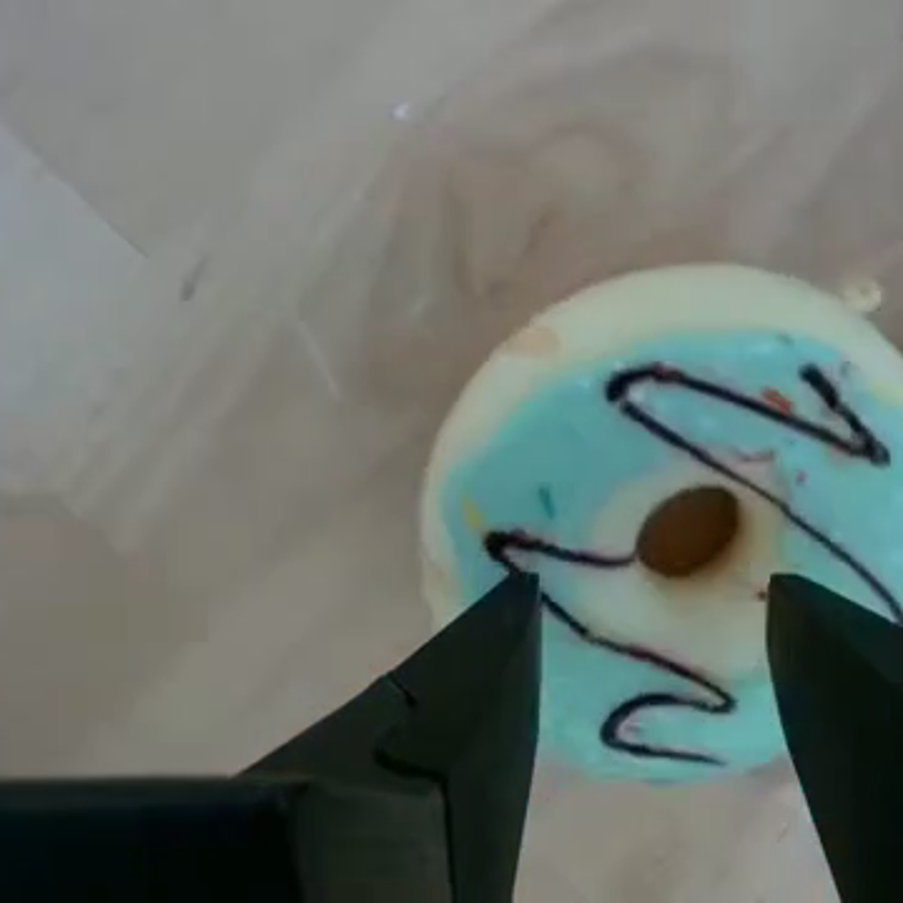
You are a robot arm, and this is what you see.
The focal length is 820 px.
Question: To swap the places of the doughnut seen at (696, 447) and the dark drizzle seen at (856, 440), which way in the image must the dark drizzle move, left or right?
Answer: left

Question: To slide the dark drizzle toward the centre of the photo, which side of it should you push on, right or left?
Answer: right

